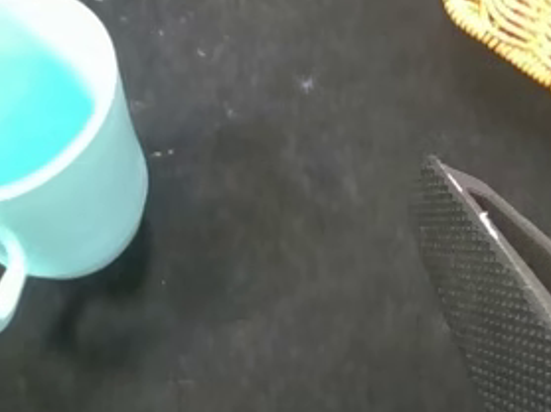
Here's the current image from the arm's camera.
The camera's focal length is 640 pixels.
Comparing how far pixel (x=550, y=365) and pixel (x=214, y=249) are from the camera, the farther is pixel (x=214, y=249).
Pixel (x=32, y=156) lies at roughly 25.4 cm from the camera.
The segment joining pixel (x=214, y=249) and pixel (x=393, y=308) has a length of 7.1 cm.
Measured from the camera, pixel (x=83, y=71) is 22.0 cm away.
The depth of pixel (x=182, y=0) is 31.8 cm.
